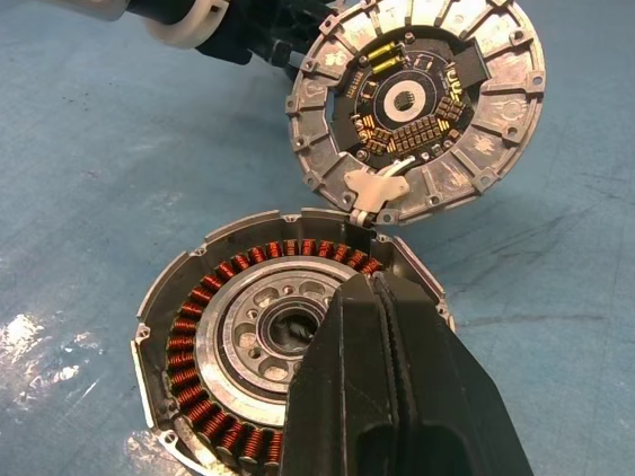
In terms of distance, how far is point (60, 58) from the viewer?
34.6cm

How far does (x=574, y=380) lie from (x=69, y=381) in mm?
182

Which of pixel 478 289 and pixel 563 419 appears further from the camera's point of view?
pixel 478 289

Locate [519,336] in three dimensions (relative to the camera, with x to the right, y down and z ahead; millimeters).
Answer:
(76, 37, 166)

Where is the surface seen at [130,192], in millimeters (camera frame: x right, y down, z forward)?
(-98, -24, 233)

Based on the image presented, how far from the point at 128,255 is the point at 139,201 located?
3.6 cm

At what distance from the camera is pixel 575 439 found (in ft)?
0.462

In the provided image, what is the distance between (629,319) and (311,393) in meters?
0.158

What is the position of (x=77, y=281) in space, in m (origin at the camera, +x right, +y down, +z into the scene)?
(-0.105, 0.019, 0.195)

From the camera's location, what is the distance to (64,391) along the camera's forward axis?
0.528 feet

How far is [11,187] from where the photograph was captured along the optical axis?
0.792ft

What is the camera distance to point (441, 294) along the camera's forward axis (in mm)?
137

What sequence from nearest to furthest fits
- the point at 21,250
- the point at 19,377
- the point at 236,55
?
the point at 19,377 → the point at 21,250 → the point at 236,55

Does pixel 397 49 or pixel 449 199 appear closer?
pixel 449 199

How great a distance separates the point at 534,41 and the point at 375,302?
11.9 centimetres

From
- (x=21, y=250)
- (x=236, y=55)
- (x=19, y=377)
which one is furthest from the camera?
(x=236, y=55)

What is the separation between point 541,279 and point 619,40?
244 mm

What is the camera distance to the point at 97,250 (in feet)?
0.676

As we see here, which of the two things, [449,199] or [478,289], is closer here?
[449,199]

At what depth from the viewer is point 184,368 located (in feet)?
0.446

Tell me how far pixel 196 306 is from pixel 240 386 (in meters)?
0.034

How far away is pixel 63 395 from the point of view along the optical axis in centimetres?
16.0

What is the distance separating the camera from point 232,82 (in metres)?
0.303
